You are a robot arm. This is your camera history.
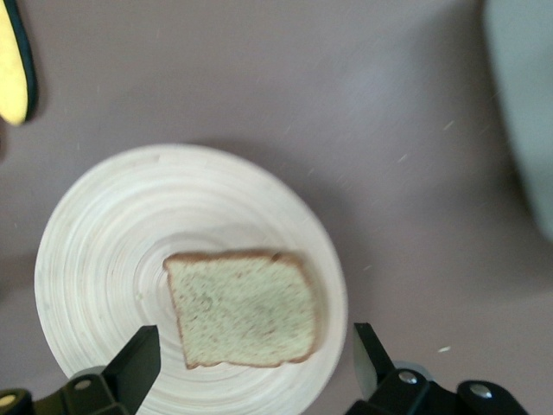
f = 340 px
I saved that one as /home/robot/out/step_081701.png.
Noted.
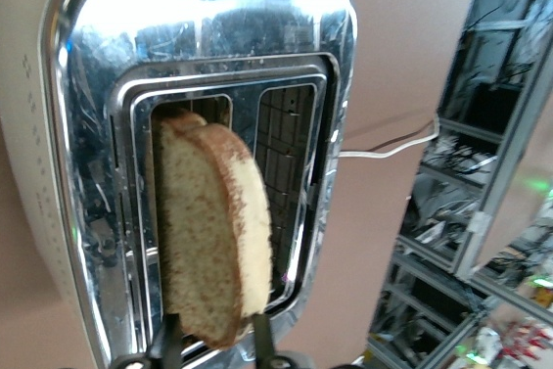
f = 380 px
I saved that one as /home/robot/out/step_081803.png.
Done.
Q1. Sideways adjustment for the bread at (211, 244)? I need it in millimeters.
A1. left: 2

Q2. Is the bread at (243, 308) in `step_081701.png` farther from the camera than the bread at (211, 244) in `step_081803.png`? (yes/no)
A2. yes

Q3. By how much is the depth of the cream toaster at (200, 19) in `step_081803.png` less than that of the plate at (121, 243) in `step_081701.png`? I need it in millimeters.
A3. 205

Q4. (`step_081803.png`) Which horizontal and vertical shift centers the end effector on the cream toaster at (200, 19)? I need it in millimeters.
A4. left: 4; up: 124

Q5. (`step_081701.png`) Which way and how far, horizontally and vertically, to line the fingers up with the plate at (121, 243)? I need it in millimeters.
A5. left: 145; up: 5

